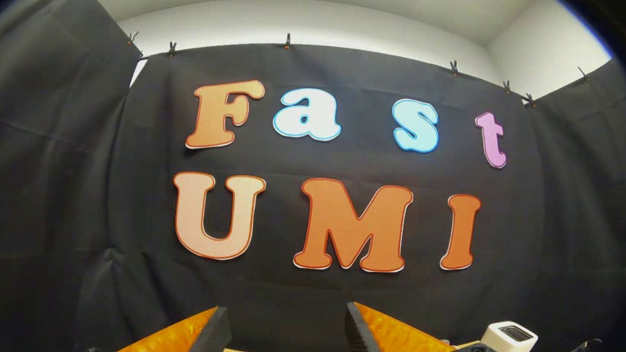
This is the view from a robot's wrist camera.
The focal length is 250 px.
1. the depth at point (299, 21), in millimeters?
1135 mm
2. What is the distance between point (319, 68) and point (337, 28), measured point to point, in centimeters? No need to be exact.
52 cm
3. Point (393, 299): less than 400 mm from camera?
nope
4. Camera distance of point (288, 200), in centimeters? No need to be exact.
74 cm
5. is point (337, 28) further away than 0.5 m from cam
yep
